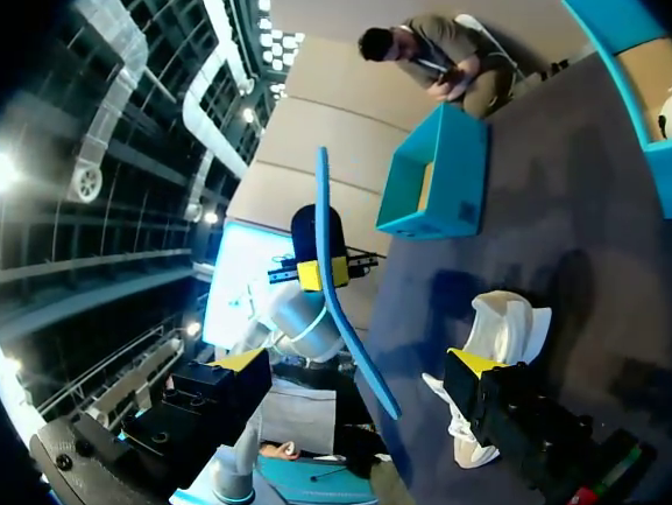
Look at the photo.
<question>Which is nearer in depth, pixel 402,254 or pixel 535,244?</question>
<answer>pixel 535,244</answer>
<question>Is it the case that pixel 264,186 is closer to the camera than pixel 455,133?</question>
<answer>No</answer>
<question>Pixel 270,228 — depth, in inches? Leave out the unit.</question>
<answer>80.0</answer>
